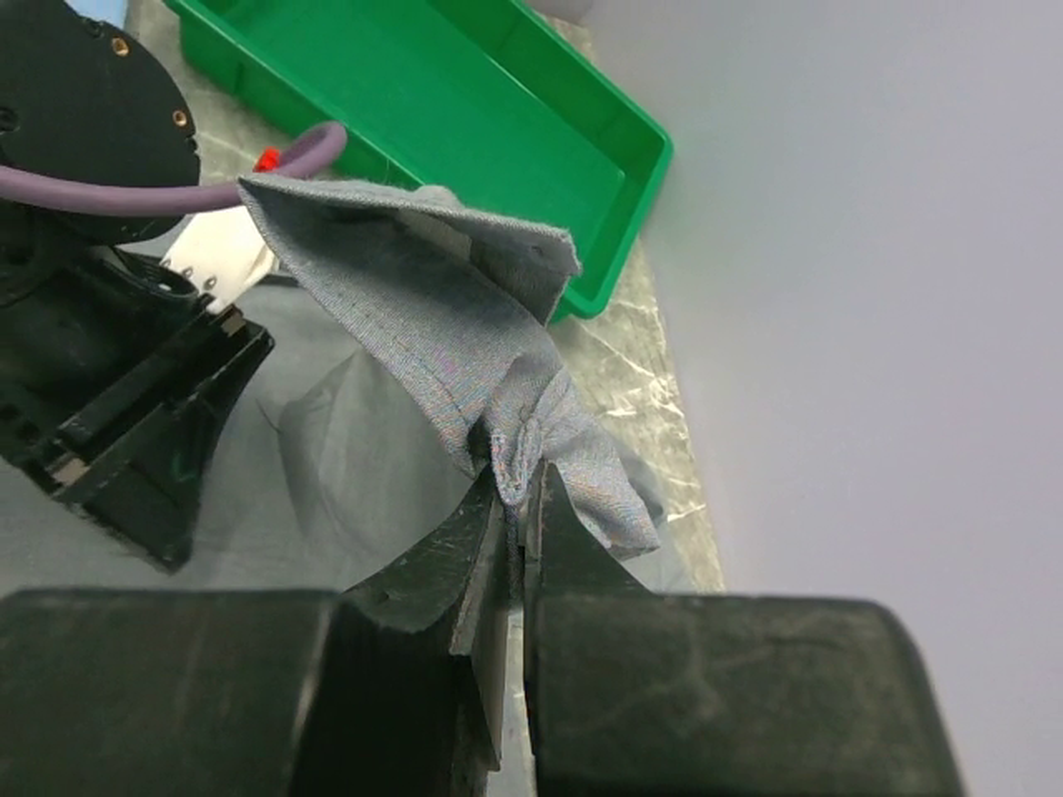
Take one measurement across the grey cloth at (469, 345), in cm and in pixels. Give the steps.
Actual span: about 3.9 cm
Edge pixels: (412, 395), (575, 254)
Apparent span = sqrt((575 - 412)^2 + (395 - 254)^2) = 216 px
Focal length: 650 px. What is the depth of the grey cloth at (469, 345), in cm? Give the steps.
Distance = focal length * actual span / apparent span = 650 * 3.9 / 216 = 11.7 cm
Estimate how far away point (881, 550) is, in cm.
46.2
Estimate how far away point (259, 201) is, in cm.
10.7
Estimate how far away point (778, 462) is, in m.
0.534
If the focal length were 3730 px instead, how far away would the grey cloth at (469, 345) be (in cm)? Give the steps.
Distance = focal length * actual span / apparent span = 3730 * 3.9 / 216 = 67.3 cm
